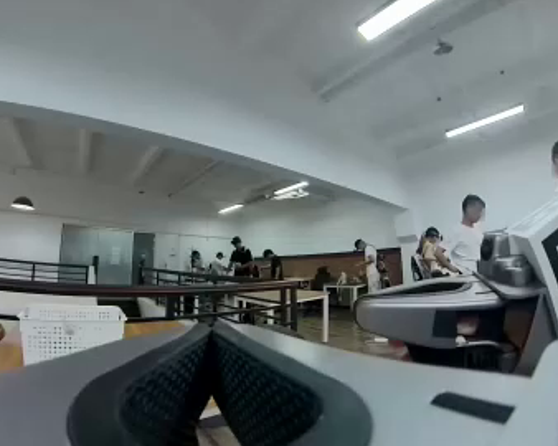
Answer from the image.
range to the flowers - Can't see any flowers.
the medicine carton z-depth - Not in frame.
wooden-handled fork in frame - False.
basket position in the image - 71,331
